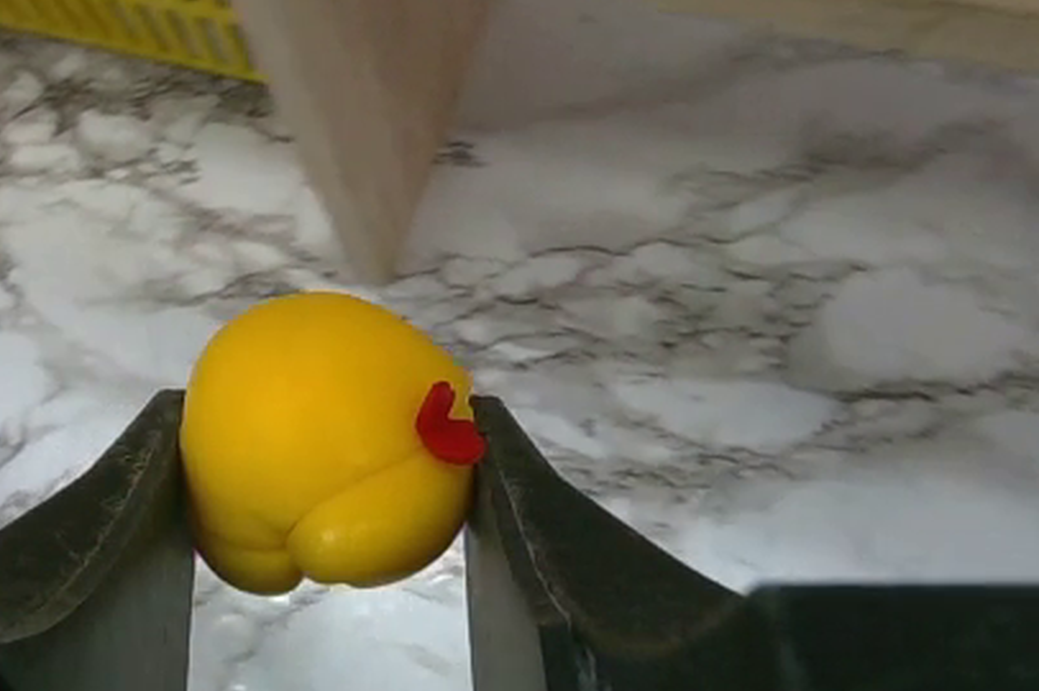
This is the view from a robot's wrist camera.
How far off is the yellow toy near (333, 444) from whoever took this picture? 11.7 centimeters
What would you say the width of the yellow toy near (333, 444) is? 3.6 centimeters
